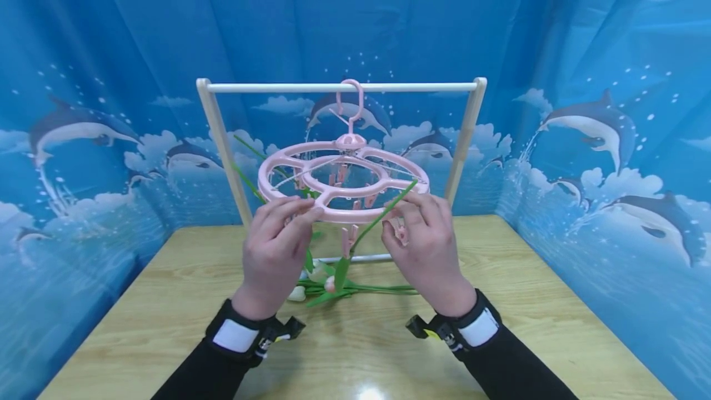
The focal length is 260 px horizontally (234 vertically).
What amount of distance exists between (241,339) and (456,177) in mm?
455

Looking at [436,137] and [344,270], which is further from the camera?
[436,137]

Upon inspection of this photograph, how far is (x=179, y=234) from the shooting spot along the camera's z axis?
744 mm

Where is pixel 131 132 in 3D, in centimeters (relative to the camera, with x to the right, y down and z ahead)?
(-49.5, -16.6, 58.0)

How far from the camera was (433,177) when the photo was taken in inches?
28.37

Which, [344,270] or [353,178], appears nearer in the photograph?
[344,270]

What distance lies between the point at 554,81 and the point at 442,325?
0.56 m

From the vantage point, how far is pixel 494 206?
834 mm

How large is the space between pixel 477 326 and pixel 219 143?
479 millimetres

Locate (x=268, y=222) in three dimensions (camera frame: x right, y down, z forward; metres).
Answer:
(-0.108, 0.030, 0.321)

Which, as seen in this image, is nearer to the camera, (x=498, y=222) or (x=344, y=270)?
(x=344, y=270)

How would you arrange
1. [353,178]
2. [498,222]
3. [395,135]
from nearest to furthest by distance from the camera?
1. [395,135]
2. [353,178]
3. [498,222]

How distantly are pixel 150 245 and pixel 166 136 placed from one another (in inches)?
13.35

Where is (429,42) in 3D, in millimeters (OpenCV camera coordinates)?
(140, -334, 505)

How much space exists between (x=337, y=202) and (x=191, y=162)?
36.5 centimetres

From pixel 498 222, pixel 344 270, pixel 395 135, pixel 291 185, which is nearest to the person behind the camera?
pixel 344 270

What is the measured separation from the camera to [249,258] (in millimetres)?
315

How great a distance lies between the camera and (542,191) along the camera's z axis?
0.66 meters

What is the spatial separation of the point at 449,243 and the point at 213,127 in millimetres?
402

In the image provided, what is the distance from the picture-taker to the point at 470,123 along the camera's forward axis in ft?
1.48

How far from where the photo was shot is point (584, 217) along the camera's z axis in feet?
1.80

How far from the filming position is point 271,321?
1.162 feet

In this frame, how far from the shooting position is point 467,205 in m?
0.83
